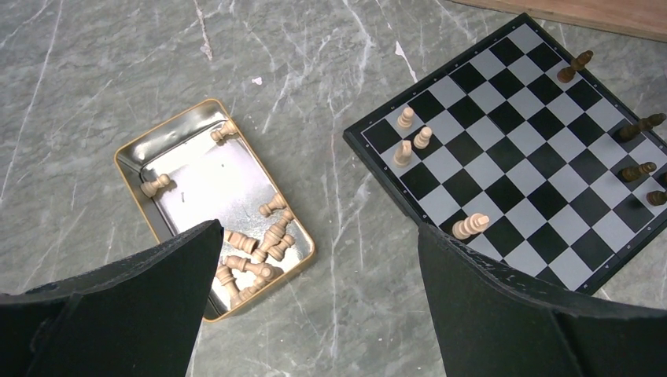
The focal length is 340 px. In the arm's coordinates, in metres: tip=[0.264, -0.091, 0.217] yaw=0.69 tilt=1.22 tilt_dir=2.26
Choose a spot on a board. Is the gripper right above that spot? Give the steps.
Board: at (524, 157)
Going straight down, the gripper lands at: (321, 274)
Offset right in the picture ~ 0.216 m
Offset up in the picture ~ 0.123 m
Picture right, in the arm's axes = (cos(yaw), sin(yaw)) = (cos(0.69), sin(0.69)) = (0.771, 0.637)
Picture up, in the arm's axes = (-sin(yaw), cos(yaw)) = (-0.637, 0.771)
Move = offset right * picture right + offset up * picture up = 0.216 * (0.771, 0.637) + 0.123 * (-0.637, 0.771) = (0.088, 0.232) m
New position = tip + move = (0.264, -0.091) + (0.088, 0.232) = (0.352, 0.141) m
Length of the move = sqrt(0.088**2 + 0.232**2) = 0.248 m
Lined up (within 0.02 m)? 0.248 >= 0.02, so no
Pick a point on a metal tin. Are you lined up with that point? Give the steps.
Metal tin: at (221, 186)
Going straight down, the gripper lands at: (321, 274)
Offset right in the picture ~ -0.110 m
Offset up in the picture ~ 0.090 m
Picture right, in the arm's axes = (cos(yaw), sin(yaw)) = (cos(0.69), sin(0.69)) = (0.771, 0.637)
Picture up, in the arm's axes = (-sin(yaw), cos(yaw)) = (-0.637, 0.771)
Move = offset right * picture right + offset up * picture up = -0.110 * (0.771, 0.637) + 0.090 * (-0.637, 0.771) = (-0.142, -0.001) m
New position = tip + move = (0.264, -0.091) + (-0.142, -0.001) = (0.122, -0.092) m
Length of the move = sqrt((-0.142)**2 + (-0.001)**2) = 0.142 m
Lined up (within 0.02 m)? 0.142 >= 0.02, so no
